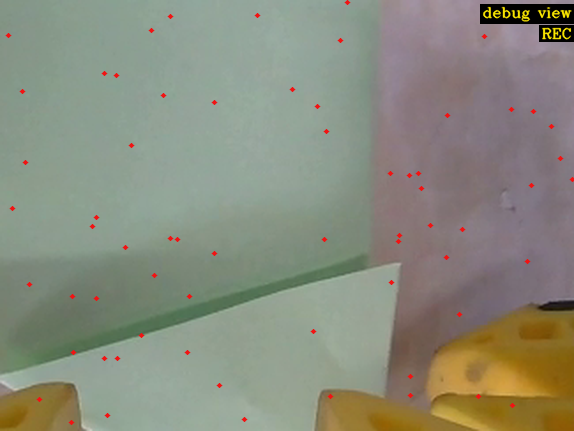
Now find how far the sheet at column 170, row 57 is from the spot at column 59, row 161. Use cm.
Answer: 3.0
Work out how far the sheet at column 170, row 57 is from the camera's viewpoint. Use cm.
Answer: 13.0
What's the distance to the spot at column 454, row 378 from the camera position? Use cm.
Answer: 19.1
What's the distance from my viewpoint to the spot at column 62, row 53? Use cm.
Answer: 11.4
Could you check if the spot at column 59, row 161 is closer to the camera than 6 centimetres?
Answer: no
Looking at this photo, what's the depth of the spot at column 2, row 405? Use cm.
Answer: 8.1
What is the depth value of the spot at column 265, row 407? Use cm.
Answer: 16.6
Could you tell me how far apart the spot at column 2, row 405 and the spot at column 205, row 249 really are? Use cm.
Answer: 6.8
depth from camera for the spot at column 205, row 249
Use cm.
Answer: 14.5
